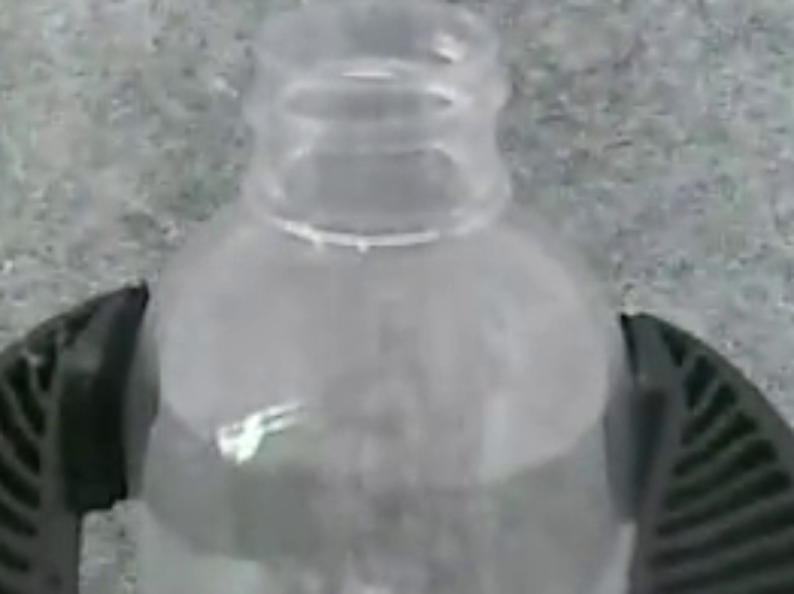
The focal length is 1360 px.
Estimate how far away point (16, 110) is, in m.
0.278
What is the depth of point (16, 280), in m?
0.264
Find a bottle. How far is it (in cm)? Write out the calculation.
Position in the image: (380, 383)
Opposite edges: (134, 424), (607, 424)
Size in pixels = 607 - 134 = 473 px
True size ~ 4.3 cm
Distance from the camera = focal length * true size / size in pixels = 1360 * 4.3 / 473 = 12.4 cm
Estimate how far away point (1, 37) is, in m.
0.284
